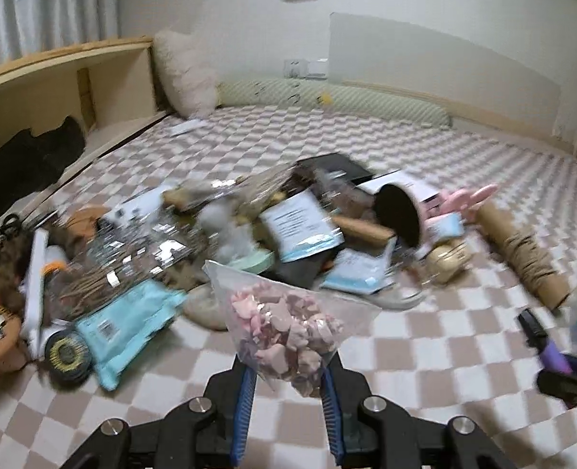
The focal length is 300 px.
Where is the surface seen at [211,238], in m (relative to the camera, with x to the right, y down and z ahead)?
(-0.079, 0.003, 0.295)

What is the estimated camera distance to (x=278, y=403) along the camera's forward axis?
7.99 inches

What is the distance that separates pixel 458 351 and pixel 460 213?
0.23m

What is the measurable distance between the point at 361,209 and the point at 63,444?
41.0 centimetres

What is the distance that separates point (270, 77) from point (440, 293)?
1.04 meters

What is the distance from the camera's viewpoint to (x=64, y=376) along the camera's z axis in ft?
0.57

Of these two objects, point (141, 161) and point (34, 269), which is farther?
point (141, 161)

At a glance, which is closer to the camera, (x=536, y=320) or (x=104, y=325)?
(x=536, y=320)

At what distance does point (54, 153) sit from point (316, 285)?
60.5cm

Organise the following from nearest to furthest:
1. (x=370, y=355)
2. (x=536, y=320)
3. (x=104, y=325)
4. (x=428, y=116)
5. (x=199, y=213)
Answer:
(x=536, y=320) < (x=104, y=325) < (x=370, y=355) < (x=199, y=213) < (x=428, y=116)

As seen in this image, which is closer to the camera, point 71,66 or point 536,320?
point 536,320

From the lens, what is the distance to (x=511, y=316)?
266 millimetres

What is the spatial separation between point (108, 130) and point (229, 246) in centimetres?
77.5

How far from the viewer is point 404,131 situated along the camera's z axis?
2.818ft

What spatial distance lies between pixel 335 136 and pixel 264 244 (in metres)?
0.53

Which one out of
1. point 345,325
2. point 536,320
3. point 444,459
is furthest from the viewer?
point 536,320

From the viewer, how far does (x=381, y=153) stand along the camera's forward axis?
66.5cm

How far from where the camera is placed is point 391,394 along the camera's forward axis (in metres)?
0.21

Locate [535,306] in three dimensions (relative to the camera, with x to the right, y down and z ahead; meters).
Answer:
(0.326, 0.080, 0.276)

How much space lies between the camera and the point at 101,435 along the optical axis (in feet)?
0.17

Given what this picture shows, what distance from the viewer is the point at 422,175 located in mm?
574

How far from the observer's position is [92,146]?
2.035 feet

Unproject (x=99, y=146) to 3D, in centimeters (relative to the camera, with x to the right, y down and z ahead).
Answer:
(-46.4, -23.5, 60.4)
